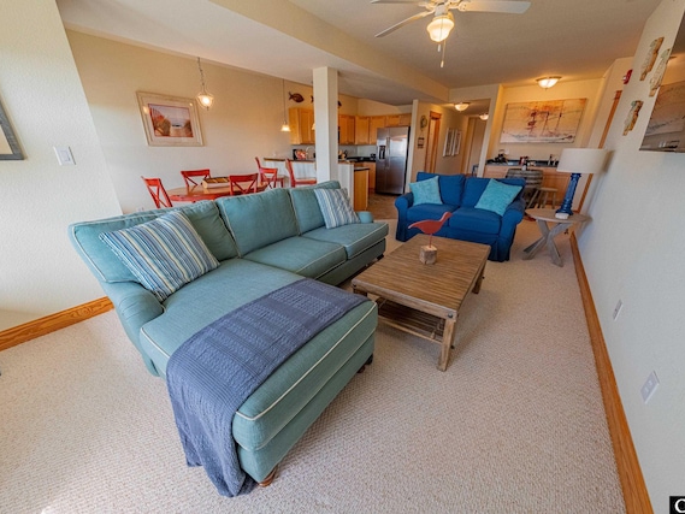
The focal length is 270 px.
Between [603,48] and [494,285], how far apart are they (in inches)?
146

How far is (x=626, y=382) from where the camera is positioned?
1.32 metres

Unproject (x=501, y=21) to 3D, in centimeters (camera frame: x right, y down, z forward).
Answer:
(161, -239, 276)

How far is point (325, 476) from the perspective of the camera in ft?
3.67

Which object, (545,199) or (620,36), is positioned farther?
(545,199)

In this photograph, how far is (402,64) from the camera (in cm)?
425

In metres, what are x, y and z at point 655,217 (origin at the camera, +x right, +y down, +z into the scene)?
(1.72, -0.22, 1.49)

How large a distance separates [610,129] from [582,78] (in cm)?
269

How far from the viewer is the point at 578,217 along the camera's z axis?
2933 mm

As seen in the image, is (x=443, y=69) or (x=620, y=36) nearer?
(x=620, y=36)

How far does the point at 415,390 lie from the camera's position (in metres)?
1.50

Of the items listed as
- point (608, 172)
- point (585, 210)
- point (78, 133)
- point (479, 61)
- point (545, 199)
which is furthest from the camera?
point (545, 199)

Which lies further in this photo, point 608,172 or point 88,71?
point 88,71

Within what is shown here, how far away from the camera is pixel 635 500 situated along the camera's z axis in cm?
99

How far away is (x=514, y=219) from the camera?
286 cm

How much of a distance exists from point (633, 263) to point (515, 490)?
4.77 ft

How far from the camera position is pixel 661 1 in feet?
7.86

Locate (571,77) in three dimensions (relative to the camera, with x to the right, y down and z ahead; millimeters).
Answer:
(4189, -3279, 4976)

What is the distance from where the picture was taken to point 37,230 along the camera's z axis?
1.89m

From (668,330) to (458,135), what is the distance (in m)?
9.12

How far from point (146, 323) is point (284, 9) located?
2.74 m

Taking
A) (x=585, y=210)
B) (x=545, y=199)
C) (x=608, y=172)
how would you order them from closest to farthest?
(x=608, y=172) < (x=585, y=210) < (x=545, y=199)

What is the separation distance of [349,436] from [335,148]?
3.59m
